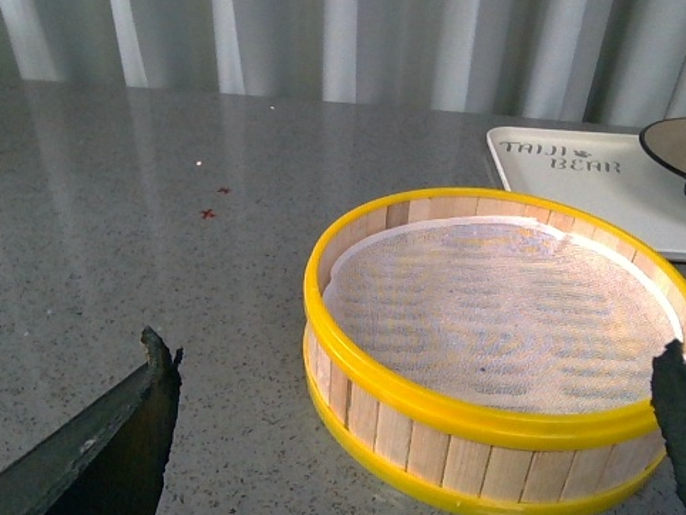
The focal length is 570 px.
Point to the basket.
column 503, row 433

Please compute the straight-line distance between point column 106, row 390 and point column 394, row 266. I need it in centimeters. Reply in plain English.
distance from point column 106, row 390 to point column 394, row 266 is roughly 19.1 cm

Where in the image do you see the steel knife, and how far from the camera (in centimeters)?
I don't see the steel knife anywhere in the frame.

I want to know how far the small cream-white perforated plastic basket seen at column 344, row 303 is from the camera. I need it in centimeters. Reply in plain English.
The camera can't see the small cream-white perforated plastic basket from here.

